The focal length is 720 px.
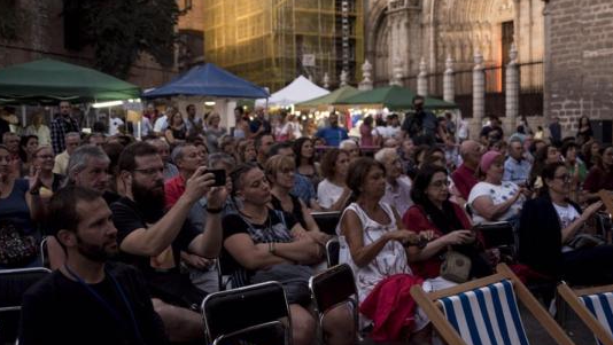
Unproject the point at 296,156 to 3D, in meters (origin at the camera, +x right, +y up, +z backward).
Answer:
(-0.12, 0.20, -8.94)

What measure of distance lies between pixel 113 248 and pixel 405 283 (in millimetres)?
2112

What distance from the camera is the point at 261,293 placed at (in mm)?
3998

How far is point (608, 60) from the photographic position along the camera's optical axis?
21.1m

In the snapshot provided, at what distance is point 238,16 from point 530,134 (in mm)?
23893

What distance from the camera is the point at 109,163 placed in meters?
5.54

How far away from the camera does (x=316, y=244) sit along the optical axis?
528 cm

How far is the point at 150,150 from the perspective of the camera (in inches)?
176

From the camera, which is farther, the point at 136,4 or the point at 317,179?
the point at 136,4

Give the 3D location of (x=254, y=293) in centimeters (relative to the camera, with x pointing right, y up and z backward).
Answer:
(-29, -67, -397)

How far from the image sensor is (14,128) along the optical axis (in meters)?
14.7

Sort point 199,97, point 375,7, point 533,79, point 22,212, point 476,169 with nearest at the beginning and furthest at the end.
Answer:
point 22,212 → point 476,169 → point 199,97 → point 533,79 → point 375,7

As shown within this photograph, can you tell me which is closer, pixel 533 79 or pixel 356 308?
pixel 356 308

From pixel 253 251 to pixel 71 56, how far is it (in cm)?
2541

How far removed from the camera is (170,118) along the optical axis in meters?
14.9

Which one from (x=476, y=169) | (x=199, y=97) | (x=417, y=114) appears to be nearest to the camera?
(x=476, y=169)

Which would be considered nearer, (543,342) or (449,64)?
(543,342)

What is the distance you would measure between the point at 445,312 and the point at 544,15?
22581 mm

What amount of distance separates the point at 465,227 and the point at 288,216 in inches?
54.7

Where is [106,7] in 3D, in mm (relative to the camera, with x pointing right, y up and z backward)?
(-7234, 5972, -25904)

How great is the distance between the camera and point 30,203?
19.3ft

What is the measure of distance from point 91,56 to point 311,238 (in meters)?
26.1

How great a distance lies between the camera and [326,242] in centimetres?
550
